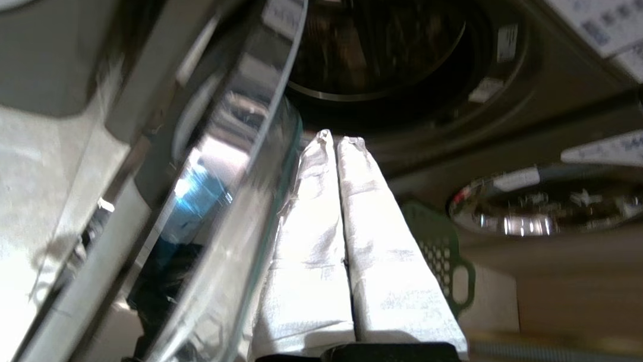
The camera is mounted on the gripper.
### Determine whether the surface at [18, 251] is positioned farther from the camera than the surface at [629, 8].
yes

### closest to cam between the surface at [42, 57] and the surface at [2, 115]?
The nearer one is the surface at [42, 57].

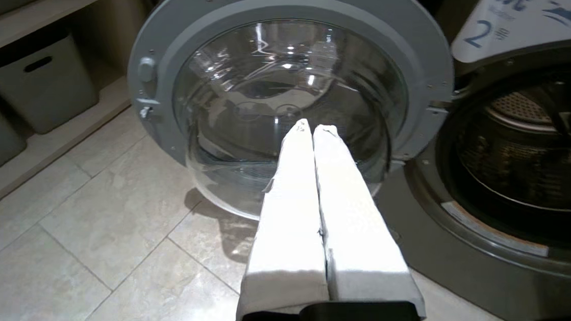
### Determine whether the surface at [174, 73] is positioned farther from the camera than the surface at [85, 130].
no

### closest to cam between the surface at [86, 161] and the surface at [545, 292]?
The nearer one is the surface at [545, 292].

